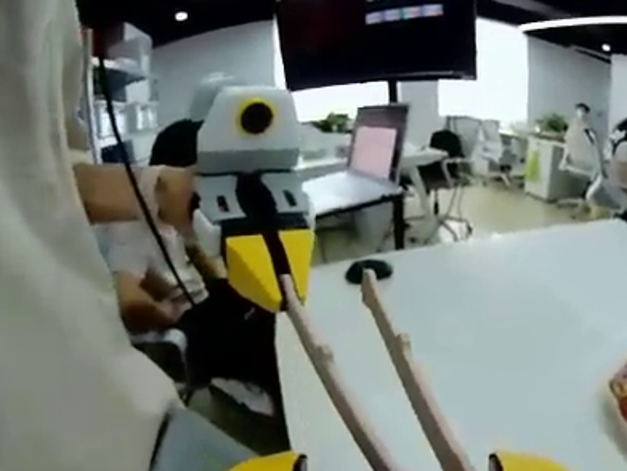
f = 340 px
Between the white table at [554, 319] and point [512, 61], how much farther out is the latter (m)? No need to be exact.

3.8 m

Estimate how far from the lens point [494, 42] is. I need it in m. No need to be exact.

4.2 m

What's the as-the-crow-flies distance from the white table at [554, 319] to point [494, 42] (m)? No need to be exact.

5.5 m

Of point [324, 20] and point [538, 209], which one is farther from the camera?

point [538, 209]

